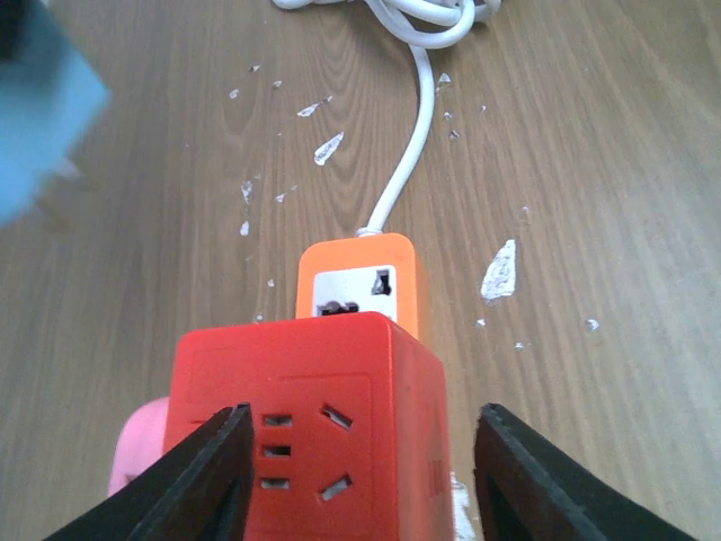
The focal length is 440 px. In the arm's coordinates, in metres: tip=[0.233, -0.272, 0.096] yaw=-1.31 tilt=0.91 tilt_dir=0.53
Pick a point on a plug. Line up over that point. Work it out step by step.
Plug: at (374, 273)
Where the gripper would land: (362, 433)
Offset right in the image ~ -0.012 m (measured parallel to the ground, though from here the point appears right of the landing spot)
Offset up in the image ~ 0.062 m
Image right, in the arm's axes = (cos(yaw), sin(yaw)) = (cos(-1.31), sin(-1.31)) = (0.258, -0.966)
Image up, in the arm's axes = (-sin(yaw), cos(yaw)) = (0.966, 0.258)
Move = offset right * image right + offset up * image up = -0.012 * (0.258, -0.966) + 0.062 * (0.966, 0.258) = (0.057, 0.028) m
Target = tip + move = (0.233, -0.272) + (0.057, 0.028) = (0.290, -0.244) m
Distance to move = sqrt(0.057**2 + 0.028**2) = 0.064 m
Lined up already (within 0.02 m)? 0.064 >= 0.02, so no
